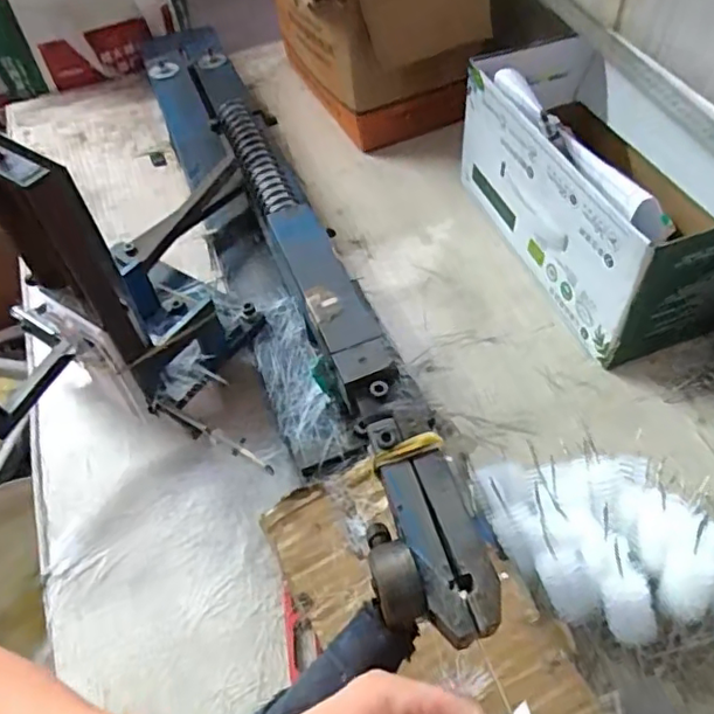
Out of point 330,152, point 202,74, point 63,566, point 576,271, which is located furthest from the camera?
point 202,74

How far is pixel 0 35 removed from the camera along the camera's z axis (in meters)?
0.838

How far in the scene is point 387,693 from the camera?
0.909ft

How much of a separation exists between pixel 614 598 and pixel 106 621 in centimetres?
32.0

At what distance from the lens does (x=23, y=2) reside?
807mm

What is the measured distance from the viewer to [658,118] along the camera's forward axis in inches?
21.72

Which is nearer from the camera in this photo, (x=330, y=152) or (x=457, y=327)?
(x=457, y=327)

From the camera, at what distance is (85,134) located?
812 mm

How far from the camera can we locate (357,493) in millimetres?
441

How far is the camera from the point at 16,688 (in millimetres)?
299

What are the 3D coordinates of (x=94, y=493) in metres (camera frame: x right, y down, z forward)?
(-0.198, 0.101, 0.507)

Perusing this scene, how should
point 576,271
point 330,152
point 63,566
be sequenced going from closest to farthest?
point 63,566
point 576,271
point 330,152

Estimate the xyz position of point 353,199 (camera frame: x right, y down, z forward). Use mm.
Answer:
(-4, -174, 704)

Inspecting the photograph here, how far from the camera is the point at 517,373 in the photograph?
0.552 meters

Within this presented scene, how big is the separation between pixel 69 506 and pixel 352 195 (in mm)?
412

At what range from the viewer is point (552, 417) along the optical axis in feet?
1.706

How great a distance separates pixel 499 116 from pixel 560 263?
139mm

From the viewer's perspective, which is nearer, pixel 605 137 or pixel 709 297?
pixel 709 297

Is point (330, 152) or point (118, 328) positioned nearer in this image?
point (118, 328)

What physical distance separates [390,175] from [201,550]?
0.449 meters

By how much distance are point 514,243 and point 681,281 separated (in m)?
0.171

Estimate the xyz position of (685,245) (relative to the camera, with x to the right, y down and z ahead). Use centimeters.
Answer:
(22.7, -7.7, 44.4)

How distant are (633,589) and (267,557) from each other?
0.777 ft
